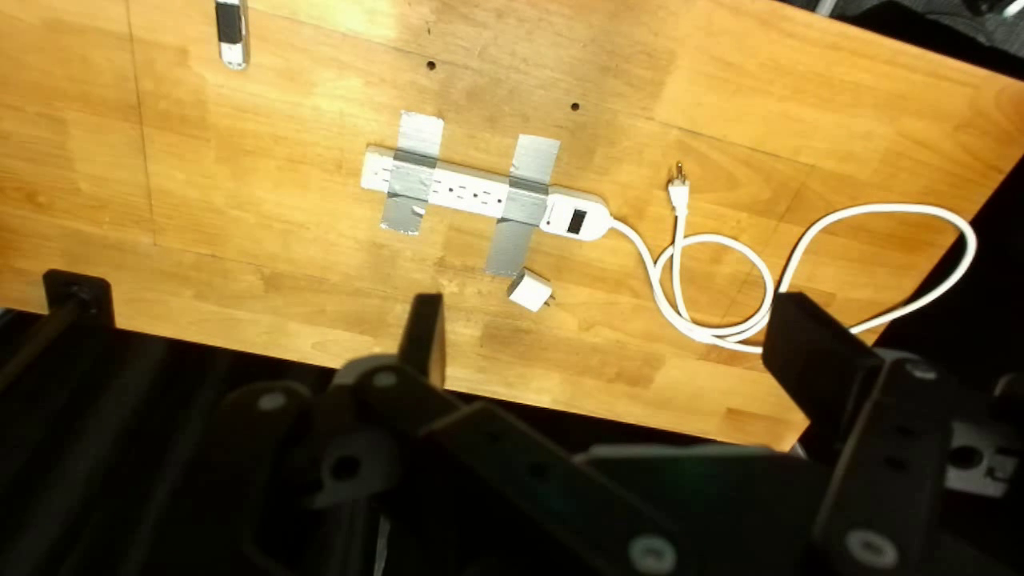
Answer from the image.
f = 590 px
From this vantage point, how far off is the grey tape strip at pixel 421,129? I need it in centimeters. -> Around 66.7 cm
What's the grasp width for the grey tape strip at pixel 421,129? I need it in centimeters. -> Around 4.8 cm
